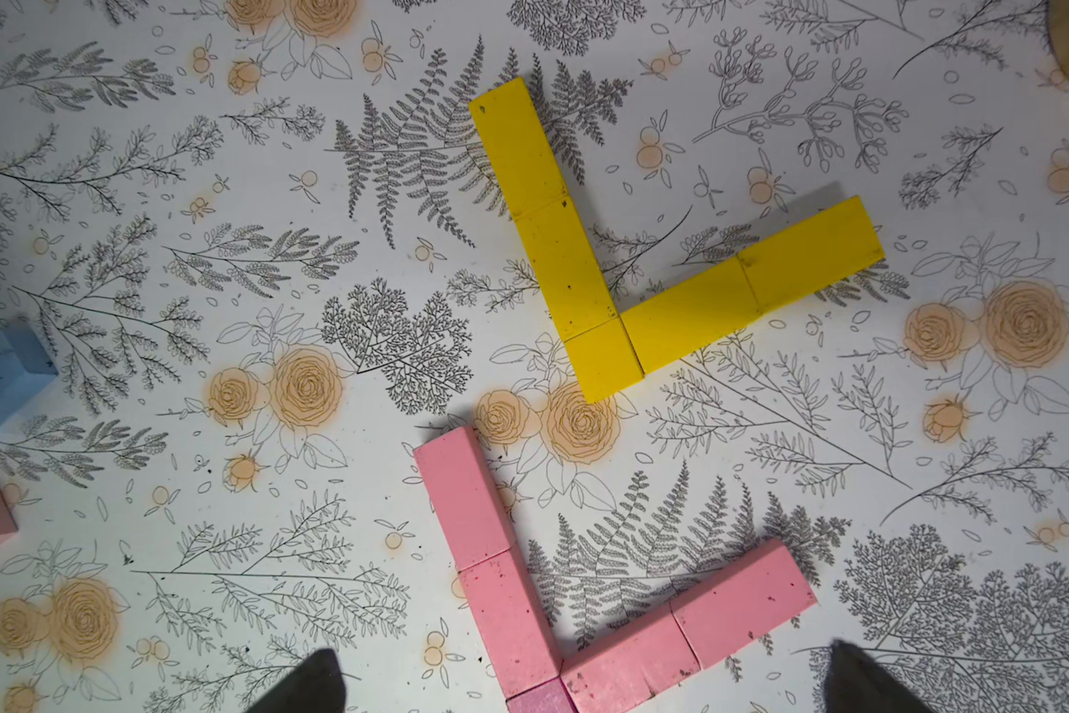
(1) Starting a slow downward pan at the top of the picture, which would a viewer see before the other: the short blue block at (3, 372) or the pink brick at (638, 659)?
Solution: the short blue block
(2) Quick one: tapping the short blue block at (3, 372) to move it nearer the light pink block at (459, 481). right or left side, as seen in the image?
Solution: left
(3) To put the short blue block at (3, 372) dead centre, is aiming the camera a bit more to the left the correct fix?
Solution: yes
(4) Suppose the pink brick at (638, 659) leans over sideways onto the light pink block at (459, 481). Which side of the pink brick at (638, 659) should be propped, left or right, camera's view?
Solution: left
